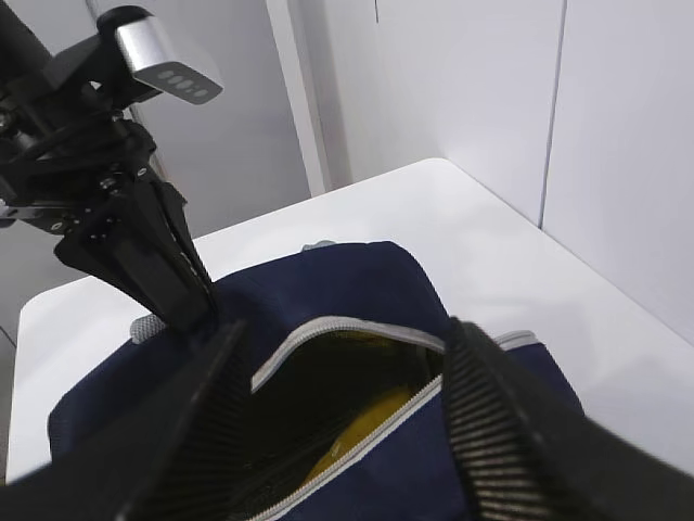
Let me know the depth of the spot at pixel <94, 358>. Approximately 22.5 inches.
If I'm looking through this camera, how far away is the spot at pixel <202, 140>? Approximately 49.5 inches.
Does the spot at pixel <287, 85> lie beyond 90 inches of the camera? No.
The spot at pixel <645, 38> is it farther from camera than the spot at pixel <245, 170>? No.
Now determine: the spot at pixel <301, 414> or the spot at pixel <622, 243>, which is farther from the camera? The spot at pixel <622, 243>.
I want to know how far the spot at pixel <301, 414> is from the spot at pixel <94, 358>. Approximately 11.3 inches.
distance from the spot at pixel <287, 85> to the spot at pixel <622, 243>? Approximately 36.3 inches.
